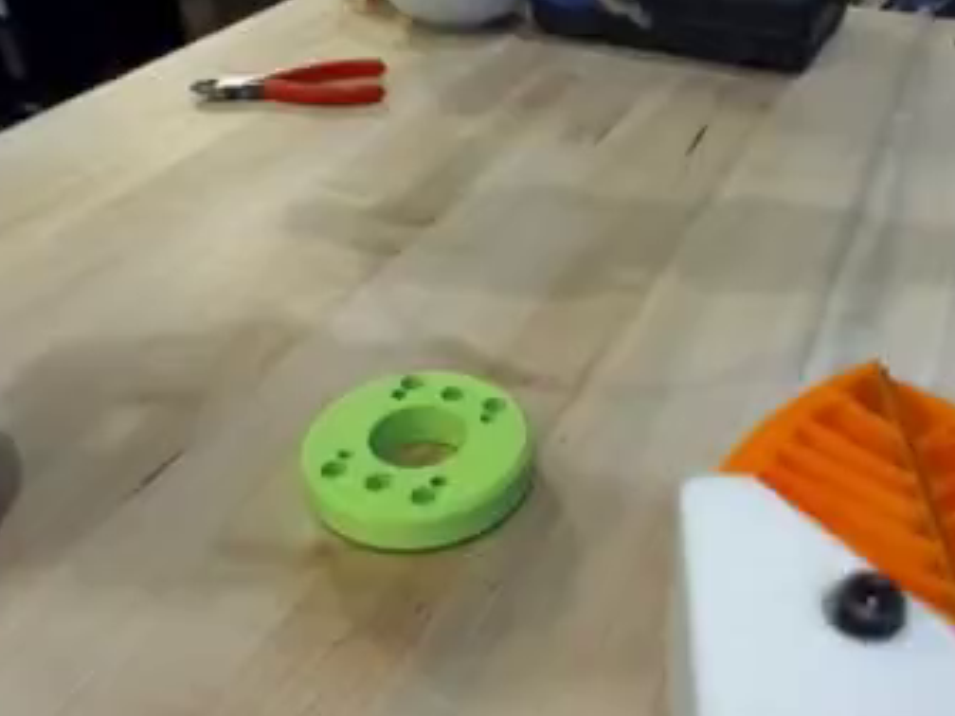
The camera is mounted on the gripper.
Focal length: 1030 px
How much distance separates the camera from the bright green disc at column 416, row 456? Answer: 41.8 cm
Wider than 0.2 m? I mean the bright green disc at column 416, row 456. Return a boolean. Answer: false
